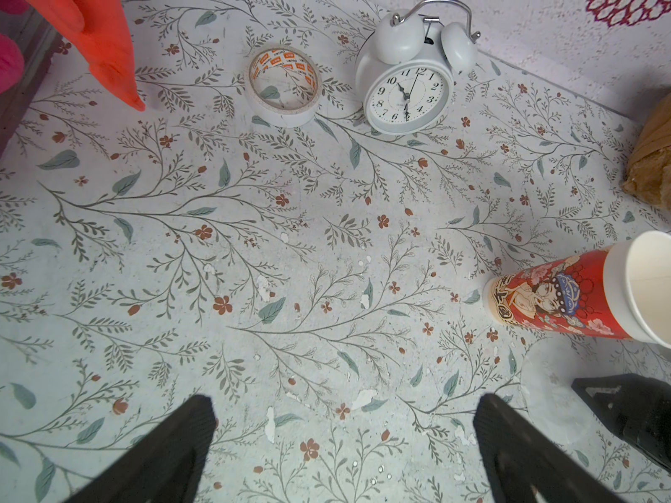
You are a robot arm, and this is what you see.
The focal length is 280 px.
how far to the milk tea cup near (578, 301) from the fingertips
Answer:
24.7 cm
In this image, how far are the gripper's fingertips from the leak-proof paper near (551, 392)?
Answer:
38.5 cm
